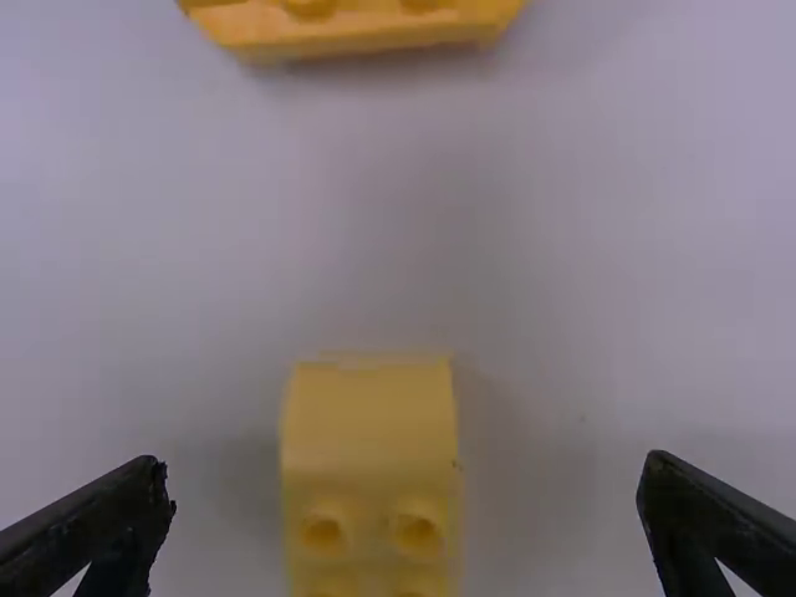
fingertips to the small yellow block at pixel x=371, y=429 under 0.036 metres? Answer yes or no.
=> Yes
